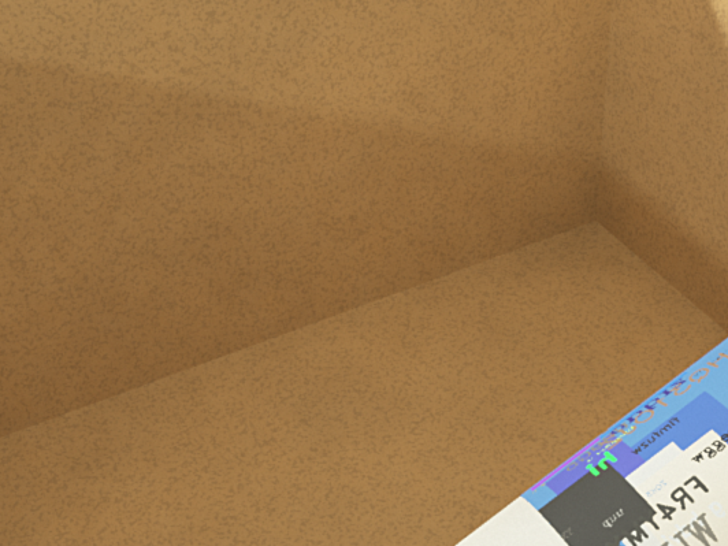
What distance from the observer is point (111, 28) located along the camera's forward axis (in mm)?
425

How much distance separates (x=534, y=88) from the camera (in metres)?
0.515

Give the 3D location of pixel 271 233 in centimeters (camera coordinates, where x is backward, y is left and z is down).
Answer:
(-49.3, 3.0, -1.3)

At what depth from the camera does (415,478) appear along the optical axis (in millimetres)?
461

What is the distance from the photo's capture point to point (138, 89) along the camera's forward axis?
1.443 feet

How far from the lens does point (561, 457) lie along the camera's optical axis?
18.32 inches

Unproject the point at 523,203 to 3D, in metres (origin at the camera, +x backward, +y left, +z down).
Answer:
(-0.543, -0.058, -0.026)

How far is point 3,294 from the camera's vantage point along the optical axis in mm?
455

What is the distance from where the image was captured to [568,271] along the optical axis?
54.2 centimetres

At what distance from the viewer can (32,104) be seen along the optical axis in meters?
0.426

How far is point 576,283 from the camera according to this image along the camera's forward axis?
21.10 inches
